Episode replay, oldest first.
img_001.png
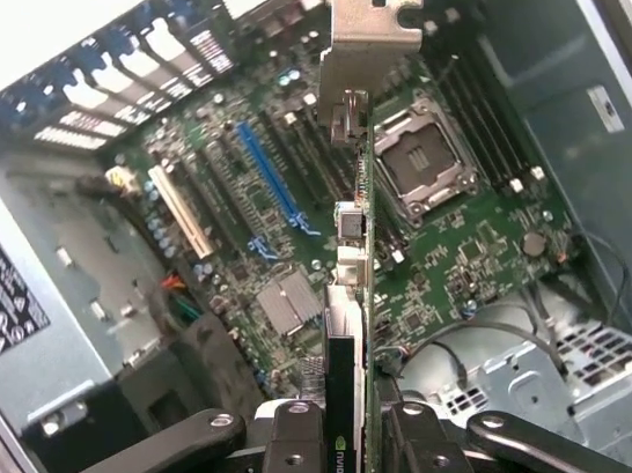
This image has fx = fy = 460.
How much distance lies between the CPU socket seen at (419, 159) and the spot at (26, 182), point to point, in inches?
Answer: about 11.4 inches
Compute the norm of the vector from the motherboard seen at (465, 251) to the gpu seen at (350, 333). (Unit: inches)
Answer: about 11.4 inches
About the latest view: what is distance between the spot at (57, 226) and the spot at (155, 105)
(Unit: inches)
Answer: about 5.2 inches
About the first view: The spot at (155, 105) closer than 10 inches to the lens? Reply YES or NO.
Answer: NO
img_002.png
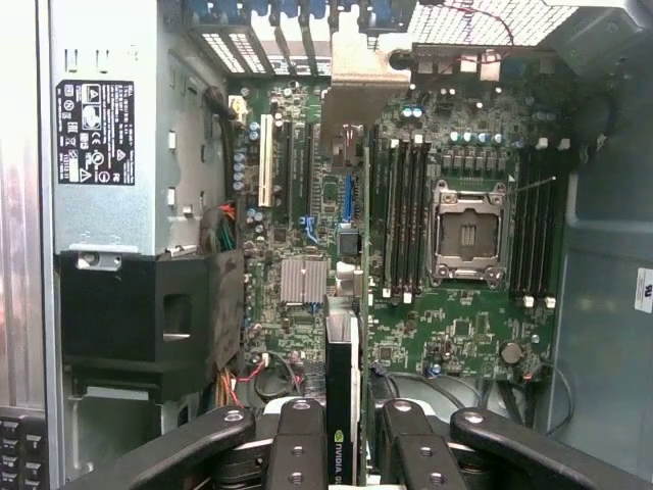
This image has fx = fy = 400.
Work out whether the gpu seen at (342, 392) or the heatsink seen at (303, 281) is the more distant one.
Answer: the heatsink
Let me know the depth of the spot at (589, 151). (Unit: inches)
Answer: about 13.8 inches
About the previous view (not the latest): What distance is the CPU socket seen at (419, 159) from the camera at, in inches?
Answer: about 15.2 inches
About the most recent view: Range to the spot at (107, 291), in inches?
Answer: about 10.2 inches
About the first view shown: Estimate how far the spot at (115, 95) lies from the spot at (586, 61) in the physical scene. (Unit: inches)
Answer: about 12.0 inches
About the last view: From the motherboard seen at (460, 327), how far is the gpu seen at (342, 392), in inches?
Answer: about 11.9 inches
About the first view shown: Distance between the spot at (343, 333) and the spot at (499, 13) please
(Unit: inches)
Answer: about 12.0 inches
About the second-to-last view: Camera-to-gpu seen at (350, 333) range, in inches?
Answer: about 5.2 inches
